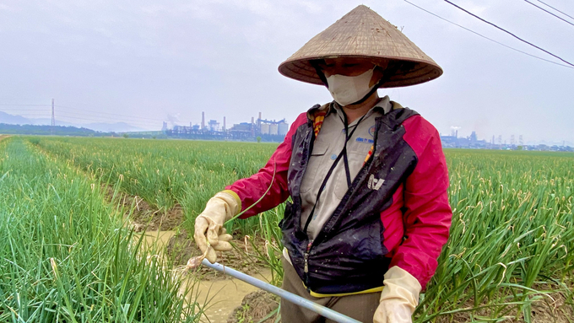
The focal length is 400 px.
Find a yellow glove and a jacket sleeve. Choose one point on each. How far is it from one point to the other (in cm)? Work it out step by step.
Yellow glove: at (215, 223), depth: about 104.7 cm
Jacket sleeve: at (424, 203), depth: about 96.9 cm
Offset across the image: about 52.3 cm
Depth offset = 104.7 - 96.9 = 7.8 cm
Distance = sqrt(offset across the image^2 + depth offset^2) = sqrt(52.3^2 + 7.8^2) = 52.9 cm
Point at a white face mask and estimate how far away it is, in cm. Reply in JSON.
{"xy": [349, 87], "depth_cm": 109.4}
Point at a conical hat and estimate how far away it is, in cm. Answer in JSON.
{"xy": [365, 45], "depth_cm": 102.1}
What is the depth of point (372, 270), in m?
1.025
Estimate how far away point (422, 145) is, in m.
0.979
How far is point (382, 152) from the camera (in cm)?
98.3
